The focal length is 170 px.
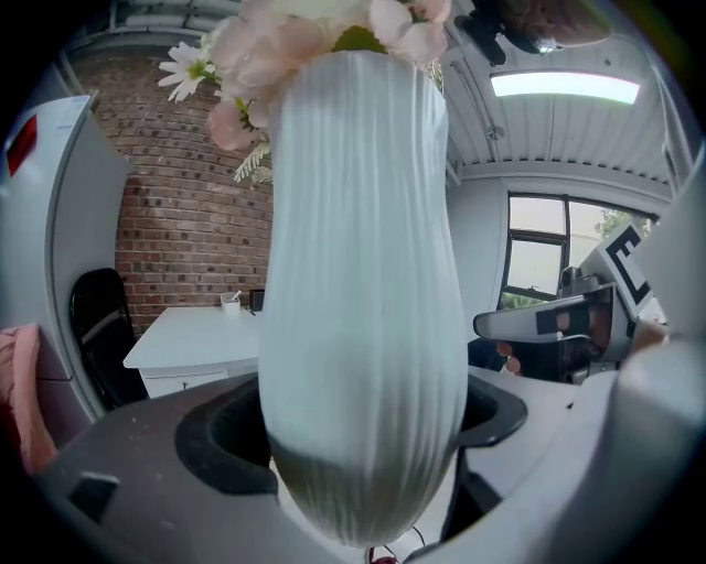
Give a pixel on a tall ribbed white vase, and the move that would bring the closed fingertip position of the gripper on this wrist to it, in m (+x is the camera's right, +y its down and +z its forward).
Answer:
(363, 296), offset (-0.005, -0.048, -0.047)

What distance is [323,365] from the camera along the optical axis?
0.060 metres

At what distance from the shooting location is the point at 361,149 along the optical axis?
6.1 cm

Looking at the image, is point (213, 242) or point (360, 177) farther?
point (213, 242)

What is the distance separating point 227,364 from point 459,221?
9.175ft

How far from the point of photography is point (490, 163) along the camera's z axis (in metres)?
1.720

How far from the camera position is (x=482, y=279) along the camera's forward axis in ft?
6.341

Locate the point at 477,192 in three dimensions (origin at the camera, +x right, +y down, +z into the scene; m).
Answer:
(1.768, -1.340, 1.936)

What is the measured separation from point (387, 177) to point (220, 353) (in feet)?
2.240

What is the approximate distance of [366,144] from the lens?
0.061 metres

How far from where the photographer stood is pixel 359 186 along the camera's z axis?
6.3 centimetres

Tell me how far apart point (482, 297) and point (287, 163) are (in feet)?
8.403

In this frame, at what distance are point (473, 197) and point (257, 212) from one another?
2.684m

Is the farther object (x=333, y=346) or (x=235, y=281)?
(x=235, y=281)

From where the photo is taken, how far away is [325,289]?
63 millimetres

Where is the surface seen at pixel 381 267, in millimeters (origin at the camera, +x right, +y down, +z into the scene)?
(10, -6, 64)

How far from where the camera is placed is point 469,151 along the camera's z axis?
1720 mm

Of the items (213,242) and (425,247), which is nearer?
(425,247)
